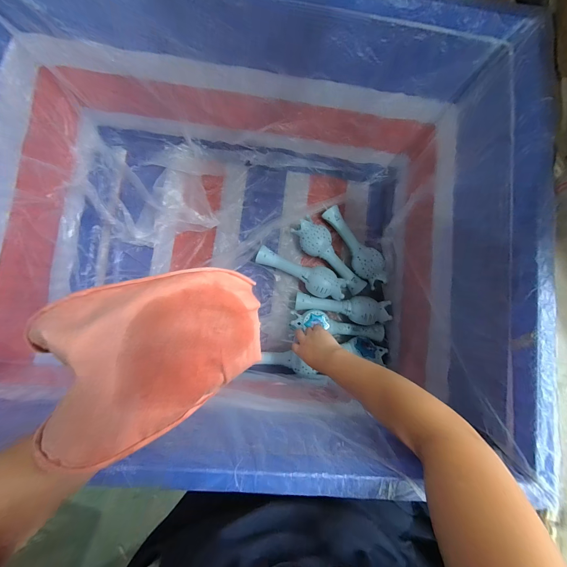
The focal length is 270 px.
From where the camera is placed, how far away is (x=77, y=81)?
0.537 m

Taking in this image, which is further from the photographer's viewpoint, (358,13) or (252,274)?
(252,274)

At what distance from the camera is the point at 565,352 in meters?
0.341

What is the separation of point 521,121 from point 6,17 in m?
0.766

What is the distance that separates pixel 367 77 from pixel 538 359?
1.570 ft

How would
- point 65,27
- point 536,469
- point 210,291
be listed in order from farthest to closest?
point 65,27 > point 536,469 > point 210,291

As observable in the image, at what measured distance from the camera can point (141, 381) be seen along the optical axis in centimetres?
21.1

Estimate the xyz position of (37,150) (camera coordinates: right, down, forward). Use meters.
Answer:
(-0.463, -0.251, 0.514)

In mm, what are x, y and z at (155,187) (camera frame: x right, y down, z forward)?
(-329, -246, 696)

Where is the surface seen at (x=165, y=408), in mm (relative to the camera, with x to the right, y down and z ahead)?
(-101, 107, 235)

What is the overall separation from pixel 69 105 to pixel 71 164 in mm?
118

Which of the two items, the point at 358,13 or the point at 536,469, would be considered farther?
the point at 358,13

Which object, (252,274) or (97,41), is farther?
(252,274)

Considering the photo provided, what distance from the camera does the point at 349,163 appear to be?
2.339 feet

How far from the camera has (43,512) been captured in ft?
0.778

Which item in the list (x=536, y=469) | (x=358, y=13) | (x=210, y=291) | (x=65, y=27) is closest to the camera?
(x=210, y=291)

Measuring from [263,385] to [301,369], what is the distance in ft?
0.384

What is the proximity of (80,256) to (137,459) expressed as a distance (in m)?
0.548

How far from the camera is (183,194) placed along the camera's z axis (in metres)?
0.703

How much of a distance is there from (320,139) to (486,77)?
0.306m

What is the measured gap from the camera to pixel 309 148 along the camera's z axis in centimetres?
67.9

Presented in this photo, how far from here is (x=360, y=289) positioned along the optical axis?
672 mm

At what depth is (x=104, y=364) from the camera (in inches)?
7.15
